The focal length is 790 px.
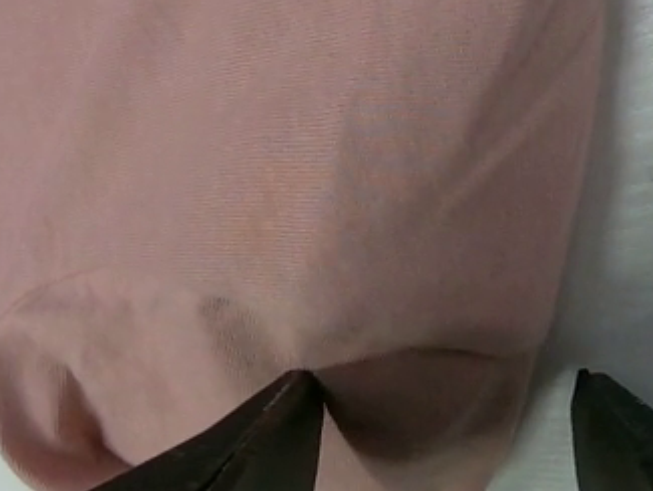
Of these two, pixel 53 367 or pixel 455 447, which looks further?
pixel 53 367

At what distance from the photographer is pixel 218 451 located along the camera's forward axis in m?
0.10

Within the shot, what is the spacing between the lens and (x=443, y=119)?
0.13 meters

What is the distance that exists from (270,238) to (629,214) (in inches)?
2.83

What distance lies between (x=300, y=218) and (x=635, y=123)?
0.07 meters

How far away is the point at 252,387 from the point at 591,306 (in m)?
0.08

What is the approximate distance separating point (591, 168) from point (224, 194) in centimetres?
7.8

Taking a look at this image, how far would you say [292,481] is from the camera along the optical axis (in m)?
0.13

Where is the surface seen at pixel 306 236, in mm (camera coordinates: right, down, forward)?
(-3, -2, 156)

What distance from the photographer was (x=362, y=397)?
0.16 metres

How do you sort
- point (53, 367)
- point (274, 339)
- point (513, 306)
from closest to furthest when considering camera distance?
point (513, 306) < point (274, 339) < point (53, 367)

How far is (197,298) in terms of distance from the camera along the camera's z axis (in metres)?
0.18

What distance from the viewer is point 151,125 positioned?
182 millimetres

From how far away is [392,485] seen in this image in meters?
0.16

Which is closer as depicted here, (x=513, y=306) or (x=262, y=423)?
(x=262, y=423)

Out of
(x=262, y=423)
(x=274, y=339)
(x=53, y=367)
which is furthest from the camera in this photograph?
(x=53, y=367)

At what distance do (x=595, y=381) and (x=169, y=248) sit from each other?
102 mm

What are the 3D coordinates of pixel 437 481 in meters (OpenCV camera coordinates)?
(0.022, 0.047, 0.155)

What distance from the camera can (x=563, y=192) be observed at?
0.13 m

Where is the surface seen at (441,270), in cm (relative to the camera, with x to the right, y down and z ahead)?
(2.0, 0.4, 14.0)

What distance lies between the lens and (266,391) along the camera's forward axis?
0.438 ft

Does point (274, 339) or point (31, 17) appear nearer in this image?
point (274, 339)
